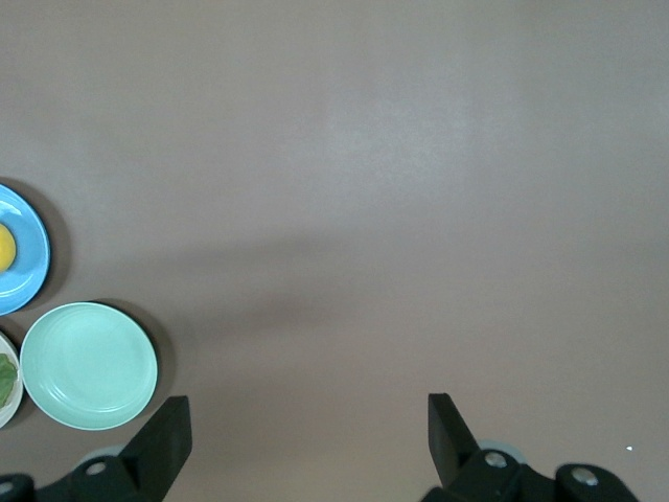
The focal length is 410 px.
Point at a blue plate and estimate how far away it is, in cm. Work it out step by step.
Pixel: (22, 279)
Endpoints: (25, 201), (25, 304)
Size in the image = 304 - 201 = 103 px
Actual size ~ 14.8 cm
Depth = focal length * actual size / size in the image = 410 * 14.8 / 103 = 58.9 cm
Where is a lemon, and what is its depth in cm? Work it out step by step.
Pixel: (7, 246)
Endpoints: (7, 229), (7, 268)
Size in the image = 268 - 229 = 39 px
Actual size ~ 5.4 cm
Depth = focal length * actual size / size in the image = 410 * 5.4 / 39 = 56.8 cm
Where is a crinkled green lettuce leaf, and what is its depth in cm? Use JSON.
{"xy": [7, 370], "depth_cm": 58.7}
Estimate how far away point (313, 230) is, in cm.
58.2
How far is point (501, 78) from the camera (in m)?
0.55
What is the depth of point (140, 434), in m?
0.12
